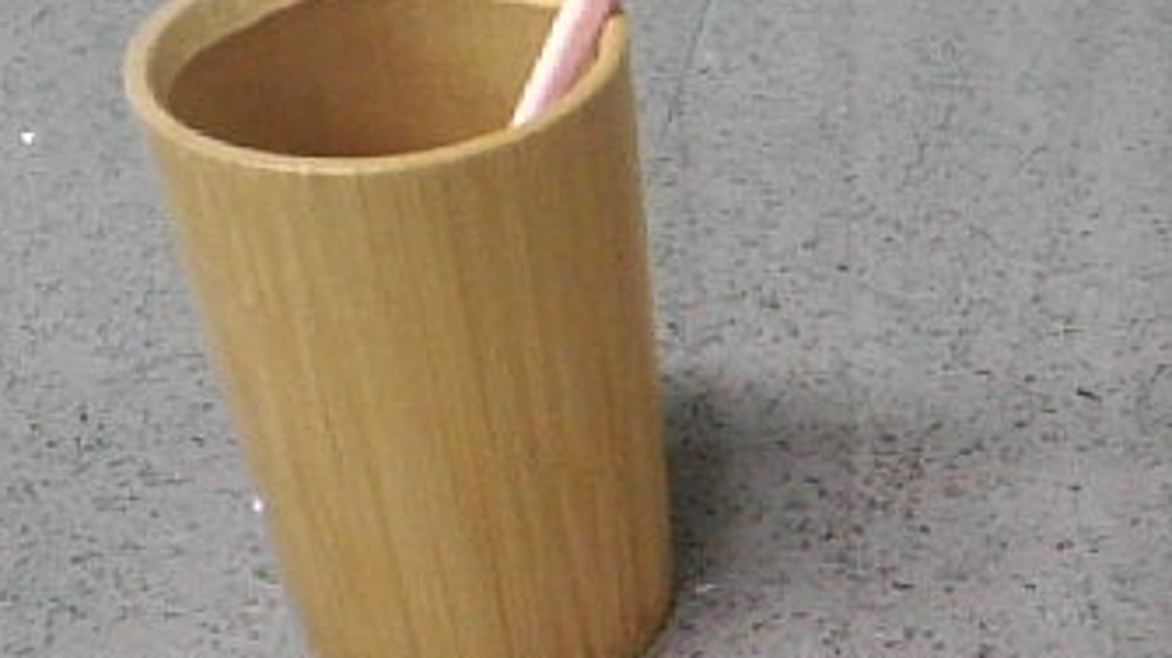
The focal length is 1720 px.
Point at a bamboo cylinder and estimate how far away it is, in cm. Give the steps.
Location: (418, 271)
Edge pixels: (230, 391), (646, 256)
Apparent size = sqrt((646 - 230)^2 + (391 - 256)^2) = 437 px
Real size: about 7.5 cm
Distance = focal length * real size / apparent size = 1720 * 7.5 / 437 = 29.5 cm
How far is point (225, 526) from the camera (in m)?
0.39
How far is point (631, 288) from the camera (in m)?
0.30
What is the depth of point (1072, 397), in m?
0.41
